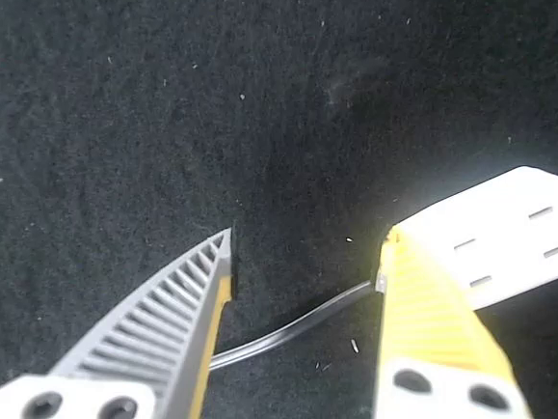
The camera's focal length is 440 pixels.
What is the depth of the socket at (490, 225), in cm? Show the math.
Actual span: about 3.2 cm
Edges: (475, 186), (518, 294)
Span in pixels = sqrt((518 - 475)^2 + (294 - 186)^2) = 116 px
Depth = focal length * actual span / span in pixels = 440 * 3.2 / 116 = 12.1 cm
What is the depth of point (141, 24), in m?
0.141
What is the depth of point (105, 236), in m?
0.147
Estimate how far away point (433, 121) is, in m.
0.142
